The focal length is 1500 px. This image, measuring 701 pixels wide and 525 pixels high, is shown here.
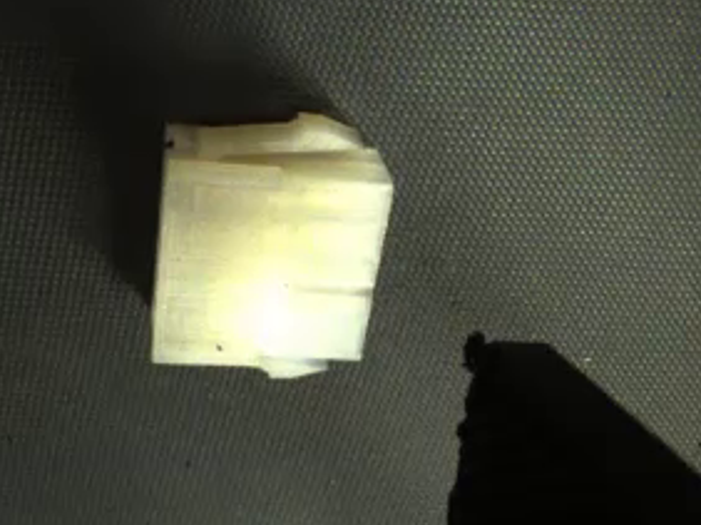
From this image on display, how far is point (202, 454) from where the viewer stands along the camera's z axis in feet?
0.60

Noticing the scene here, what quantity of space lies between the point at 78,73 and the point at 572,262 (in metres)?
0.06

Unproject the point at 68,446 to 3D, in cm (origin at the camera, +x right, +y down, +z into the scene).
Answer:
(-3.4, 2.2, 17.8)

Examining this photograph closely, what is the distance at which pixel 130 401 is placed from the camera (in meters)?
0.18

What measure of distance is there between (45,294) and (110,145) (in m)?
0.02

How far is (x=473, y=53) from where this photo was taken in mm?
162

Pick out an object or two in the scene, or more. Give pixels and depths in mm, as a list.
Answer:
- terminal (262, 250): 157 mm

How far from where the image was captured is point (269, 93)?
0.527 feet

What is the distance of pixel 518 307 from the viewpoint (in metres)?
0.18

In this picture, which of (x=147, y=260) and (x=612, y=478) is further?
(x=147, y=260)

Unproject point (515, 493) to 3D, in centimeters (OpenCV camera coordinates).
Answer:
(1.2, 1.6, 10.9)

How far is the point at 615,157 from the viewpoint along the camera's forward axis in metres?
0.17

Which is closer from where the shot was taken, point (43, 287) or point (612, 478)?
point (612, 478)

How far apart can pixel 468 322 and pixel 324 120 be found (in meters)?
0.03

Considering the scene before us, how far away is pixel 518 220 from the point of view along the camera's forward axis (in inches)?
6.84

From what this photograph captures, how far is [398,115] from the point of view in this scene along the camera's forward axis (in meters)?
0.16
